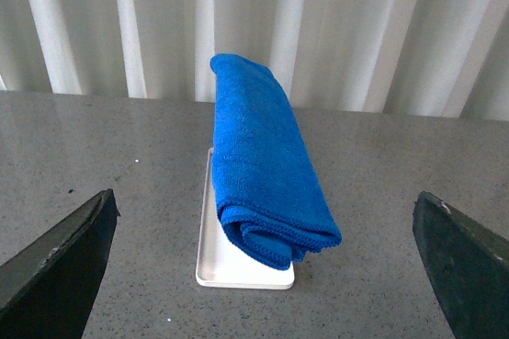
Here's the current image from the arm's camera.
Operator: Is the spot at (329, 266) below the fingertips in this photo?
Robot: Yes.
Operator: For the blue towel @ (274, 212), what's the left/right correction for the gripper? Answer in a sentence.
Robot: Relative to the jaws, the side-to-side position of the blue towel @ (274, 212) is 30 mm right.
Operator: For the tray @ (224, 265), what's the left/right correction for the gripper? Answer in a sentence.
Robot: Relative to the jaws, the side-to-side position of the tray @ (224, 265) is 12 mm left.
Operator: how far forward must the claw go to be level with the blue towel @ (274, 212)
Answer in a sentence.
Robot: Counting only the direction the gripper points, the blue towel @ (274, 212) is ahead of the jaw tips by 150 mm.
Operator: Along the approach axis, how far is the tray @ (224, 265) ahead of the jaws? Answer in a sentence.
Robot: Looking down the gripper's axis, the fingertips are behind the tray @ (224, 265) by 200 mm.
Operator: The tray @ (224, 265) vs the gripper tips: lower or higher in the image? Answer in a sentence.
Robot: The tray @ (224, 265) is lower in the image.
